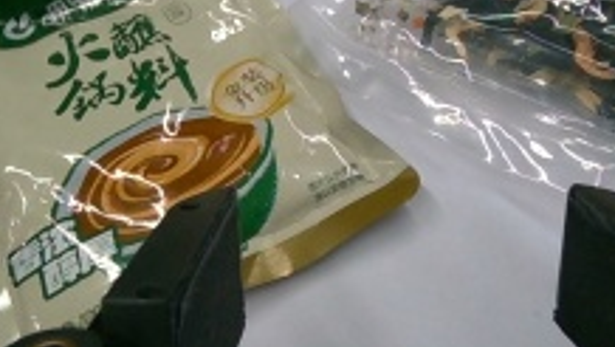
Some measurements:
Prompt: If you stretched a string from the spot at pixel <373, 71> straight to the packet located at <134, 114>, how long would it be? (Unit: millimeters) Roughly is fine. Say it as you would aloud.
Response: eighty millimetres

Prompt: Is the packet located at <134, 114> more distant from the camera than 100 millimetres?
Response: yes

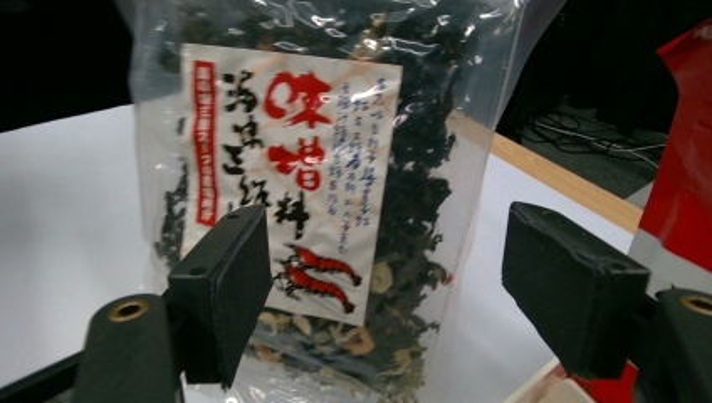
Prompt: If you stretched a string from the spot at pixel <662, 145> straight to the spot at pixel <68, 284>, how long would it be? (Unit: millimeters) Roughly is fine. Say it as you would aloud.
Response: two thousand one hundred millimetres

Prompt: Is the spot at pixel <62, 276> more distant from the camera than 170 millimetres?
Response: yes

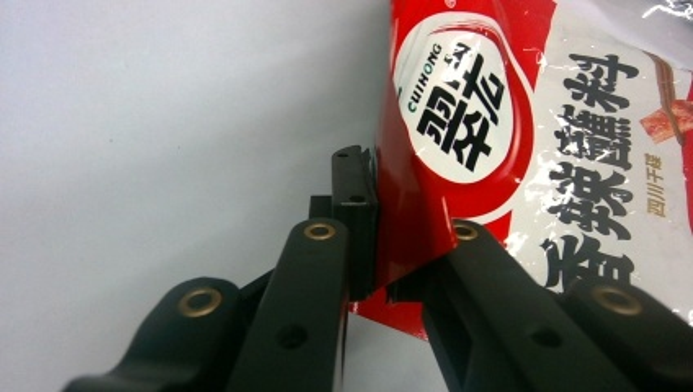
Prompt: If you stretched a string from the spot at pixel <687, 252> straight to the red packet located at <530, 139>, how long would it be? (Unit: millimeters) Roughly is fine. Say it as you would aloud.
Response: fifty-nine millimetres

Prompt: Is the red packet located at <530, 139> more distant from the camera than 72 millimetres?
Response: yes

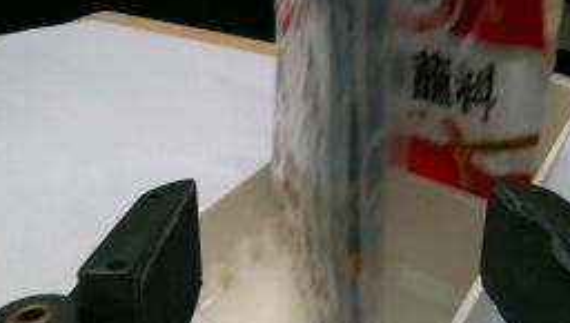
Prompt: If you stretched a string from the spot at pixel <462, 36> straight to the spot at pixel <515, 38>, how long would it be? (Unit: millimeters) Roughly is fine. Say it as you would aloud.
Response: twenty-five millimetres

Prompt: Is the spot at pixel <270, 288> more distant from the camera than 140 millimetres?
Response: yes

